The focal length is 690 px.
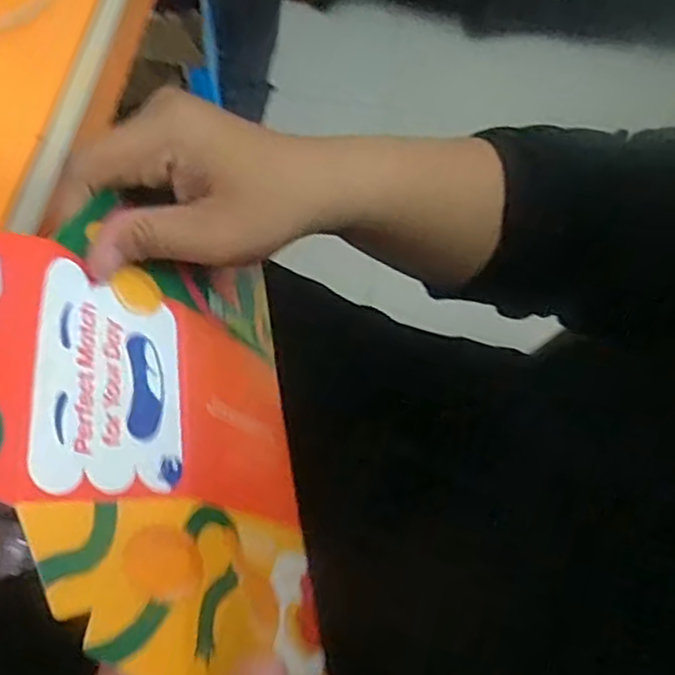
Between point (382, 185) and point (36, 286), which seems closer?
point (36, 286)

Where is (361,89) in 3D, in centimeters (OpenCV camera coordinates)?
(5.0, -60.3, 171.5)

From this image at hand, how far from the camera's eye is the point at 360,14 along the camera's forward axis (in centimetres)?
158.7

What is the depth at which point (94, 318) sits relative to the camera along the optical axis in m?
0.257

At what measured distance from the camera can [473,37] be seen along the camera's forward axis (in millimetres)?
1573

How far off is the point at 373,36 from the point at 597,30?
0.465 m

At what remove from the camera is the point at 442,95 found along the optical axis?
170.0 centimetres

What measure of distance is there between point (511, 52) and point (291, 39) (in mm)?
490

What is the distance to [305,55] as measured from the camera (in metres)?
1.627

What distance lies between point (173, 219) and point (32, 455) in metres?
0.107

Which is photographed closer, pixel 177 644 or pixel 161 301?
pixel 177 644

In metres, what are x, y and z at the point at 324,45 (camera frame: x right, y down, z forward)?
(-0.037, -0.684, 1.635)

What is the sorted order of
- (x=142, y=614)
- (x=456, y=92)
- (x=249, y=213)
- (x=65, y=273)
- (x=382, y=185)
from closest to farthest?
1. (x=142, y=614)
2. (x=65, y=273)
3. (x=249, y=213)
4. (x=382, y=185)
5. (x=456, y=92)

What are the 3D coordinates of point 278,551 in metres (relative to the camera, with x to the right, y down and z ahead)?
(-0.026, 0.091, 0.294)

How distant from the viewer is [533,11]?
1.525 meters

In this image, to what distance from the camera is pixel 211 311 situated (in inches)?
12.38

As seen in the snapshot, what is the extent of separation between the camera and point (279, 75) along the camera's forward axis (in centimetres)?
166.6

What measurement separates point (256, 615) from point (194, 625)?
0.118 feet

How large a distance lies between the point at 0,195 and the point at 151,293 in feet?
0.439

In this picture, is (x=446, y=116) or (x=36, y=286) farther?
(x=446, y=116)

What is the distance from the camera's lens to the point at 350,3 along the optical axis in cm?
158.4

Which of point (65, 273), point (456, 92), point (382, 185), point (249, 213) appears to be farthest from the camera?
point (456, 92)
